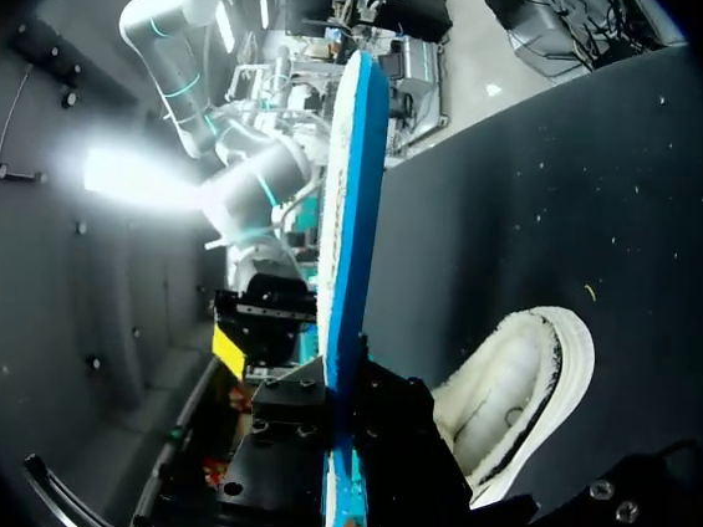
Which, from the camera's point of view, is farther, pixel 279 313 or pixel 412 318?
pixel 412 318

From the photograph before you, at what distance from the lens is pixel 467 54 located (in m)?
1.140

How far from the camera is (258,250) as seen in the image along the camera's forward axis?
32.5 centimetres

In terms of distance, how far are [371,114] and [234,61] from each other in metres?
5.473

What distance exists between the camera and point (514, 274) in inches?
7.77

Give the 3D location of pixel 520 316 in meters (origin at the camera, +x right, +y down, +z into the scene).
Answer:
(0.106, 0.033, 0.138)

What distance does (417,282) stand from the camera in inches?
15.39

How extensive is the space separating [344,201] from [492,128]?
0.795 ft

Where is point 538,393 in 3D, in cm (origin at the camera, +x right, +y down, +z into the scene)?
(10.6, 7.3, 10.8)

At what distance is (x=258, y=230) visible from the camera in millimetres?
380

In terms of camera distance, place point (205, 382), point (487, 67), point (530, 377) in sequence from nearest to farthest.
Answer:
point (530, 377), point (487, 67), point (205, 382)

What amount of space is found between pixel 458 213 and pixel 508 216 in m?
0.086

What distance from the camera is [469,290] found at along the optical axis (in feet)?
0.861

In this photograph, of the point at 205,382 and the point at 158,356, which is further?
the point at 205,382

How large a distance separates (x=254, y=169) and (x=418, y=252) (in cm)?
27.2

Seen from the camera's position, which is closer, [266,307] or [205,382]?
[266,307]

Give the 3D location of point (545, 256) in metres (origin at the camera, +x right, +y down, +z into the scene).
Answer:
(0.150, -0.005, 0.163)

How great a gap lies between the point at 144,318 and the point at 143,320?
30mm

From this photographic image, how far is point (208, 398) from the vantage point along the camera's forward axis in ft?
11.741

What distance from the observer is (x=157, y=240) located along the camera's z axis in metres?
3.069

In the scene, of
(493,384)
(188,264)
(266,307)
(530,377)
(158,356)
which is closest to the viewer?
(530,377)

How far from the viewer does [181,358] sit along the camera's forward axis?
363.5 cm

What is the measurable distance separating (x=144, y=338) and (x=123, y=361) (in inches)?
22.34
